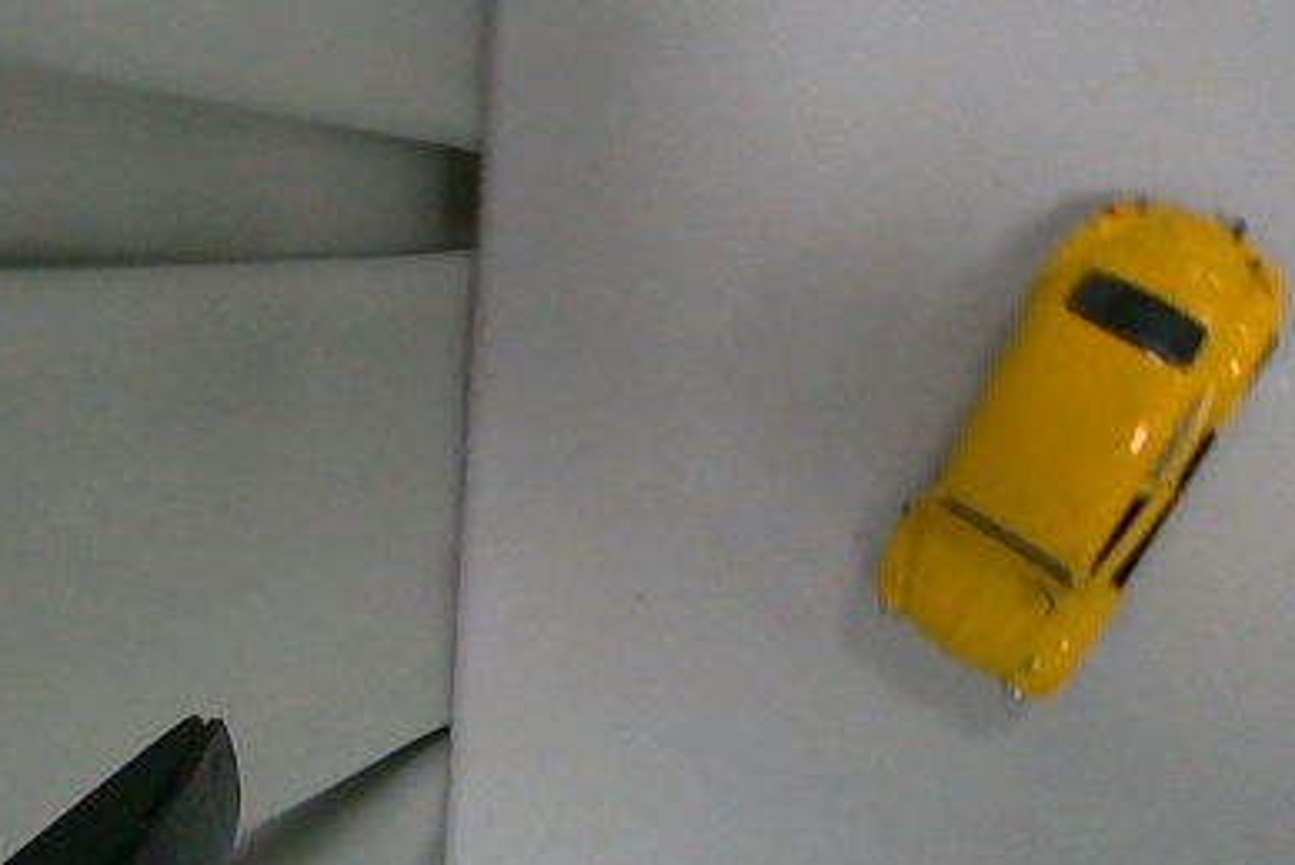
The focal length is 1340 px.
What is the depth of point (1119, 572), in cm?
27.0
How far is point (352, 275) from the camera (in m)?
0.316
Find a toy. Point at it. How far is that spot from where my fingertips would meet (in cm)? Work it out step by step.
Where the fingertips would meet: pixel (746, 728), depth ≈ 10.2 cm
Toy: pixel (1139, 345), depth ≈ 24.6 cm
Forward = object depth − fingertip depth = 24.6 − 10.2 = 14.4 cm
Right of the fingertips ≈ 8.6 cm
Down from the fingertips ≈ -4.0 cm
Distance = √(forward² + right² + down²) = √(14.4² + 8.6² + (-4.0)²) = 17.2 cm
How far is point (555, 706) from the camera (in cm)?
36.3
